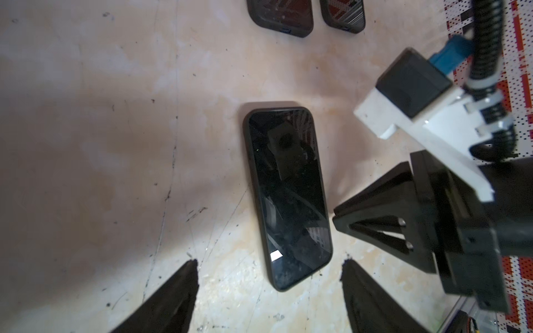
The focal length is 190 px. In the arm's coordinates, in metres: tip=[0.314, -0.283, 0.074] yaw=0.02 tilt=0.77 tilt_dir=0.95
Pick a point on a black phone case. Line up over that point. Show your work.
Black phone case: at (298, 108)
Spot straight below the gripper: (226, 242)
Gap right in the image ≈ 0.064 m
Gap up in the image ≈ 0.113 m
Image right, in the arm's axes = (cos(yaw), sin(yaw)) = (cos(0.02), sin(0.02)) = (1.000, 0.020)
Image up, in the arm's axes = (-sin(yaw), cos(yaw)) = (-0.020, 1.000)
Move = gap right × image right + gap up × image up = 0.064 × (1.000, 0.020) + 0.113 × (-0.020, 1.000) = (0.062, 0.114) m
New position = tip + move = (0.314, -0.283) + (0.062, 0.114) = (0.376, -0.169) m
Length of the move = √(0.062² + 0.114²) = 0.130 m
Lined up before the move (within 0.02 m)? 0.130 ≥ 0.02, so no
